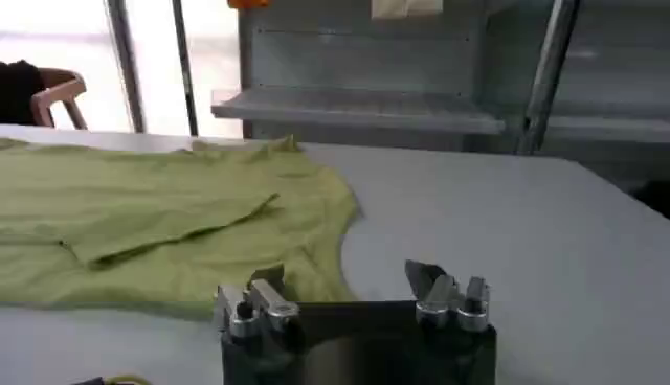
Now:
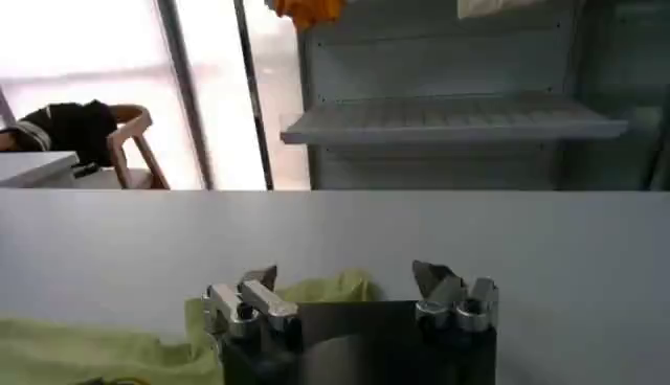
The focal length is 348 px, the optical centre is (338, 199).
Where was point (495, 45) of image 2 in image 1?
[416, 49]
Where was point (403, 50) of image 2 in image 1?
[336, 45]
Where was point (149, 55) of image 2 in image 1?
[89, 26]
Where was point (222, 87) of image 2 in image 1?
[164, 62]
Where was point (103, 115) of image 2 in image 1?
[30, 75]
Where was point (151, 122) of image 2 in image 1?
[84, 89]
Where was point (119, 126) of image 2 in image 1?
[49, 87]
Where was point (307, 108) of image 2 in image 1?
[245, 87]
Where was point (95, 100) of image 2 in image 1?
[23, 61]
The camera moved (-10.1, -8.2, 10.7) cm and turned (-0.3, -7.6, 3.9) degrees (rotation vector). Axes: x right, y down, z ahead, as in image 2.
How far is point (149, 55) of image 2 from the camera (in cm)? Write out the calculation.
In image 1: (89, 26)
Lens distortion: small
With the camera's turn undone = (89, 26) rotated by (0.3, 7.6, -3.9) degrees = (143, 52)
Parallax in x = 143 - 149 = -6 px, too small to triangulate
Depth by eye ≈ 169.2 cm
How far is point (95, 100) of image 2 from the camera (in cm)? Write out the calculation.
In image 1: (23, 61)
Lens distortion: small
With the camera's turn undone = (23, 61) rotated by (0.3, 7.6, -3.9) degrees = (90, 91)
Parallax in y = 91 - 100 = -9 px, too small to triangulate
Depth by eye ≈ 163.9 cm
